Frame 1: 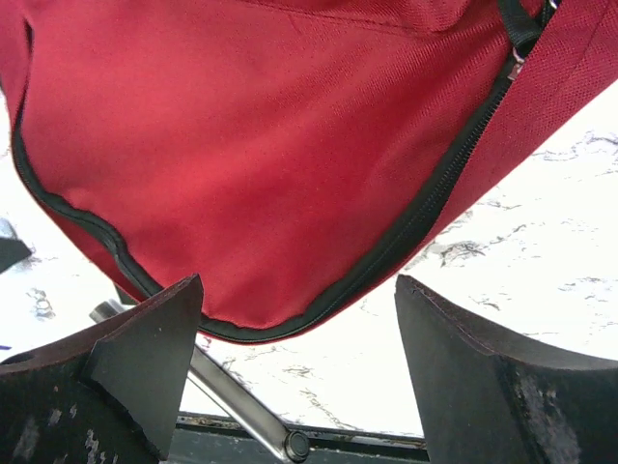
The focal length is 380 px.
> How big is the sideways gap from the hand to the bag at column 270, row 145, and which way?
1.6cm to the left
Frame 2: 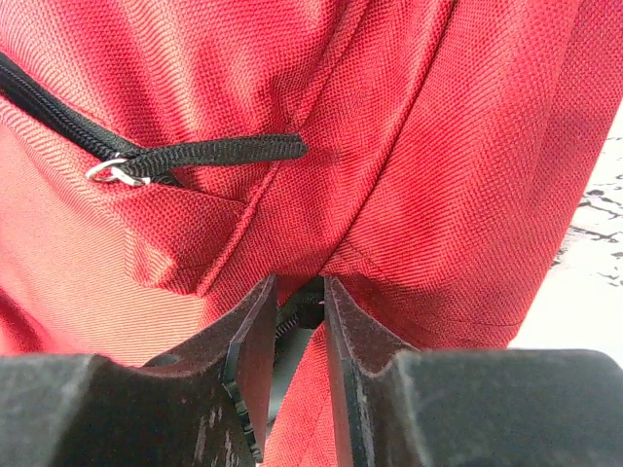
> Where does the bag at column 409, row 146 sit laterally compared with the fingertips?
3.5cm to the right
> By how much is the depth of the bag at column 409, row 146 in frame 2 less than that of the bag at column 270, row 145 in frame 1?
8.9cm
